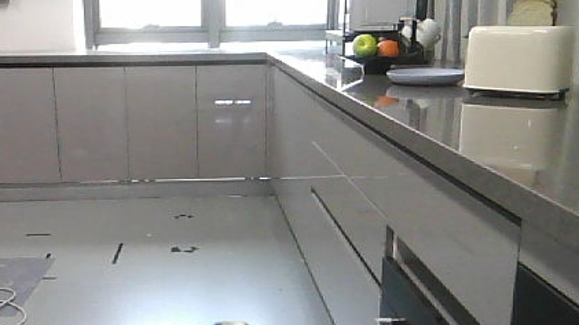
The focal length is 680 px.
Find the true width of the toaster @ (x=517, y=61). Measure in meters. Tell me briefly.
0.15 m

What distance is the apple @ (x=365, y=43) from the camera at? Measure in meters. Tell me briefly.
Looks like 2.22 m.

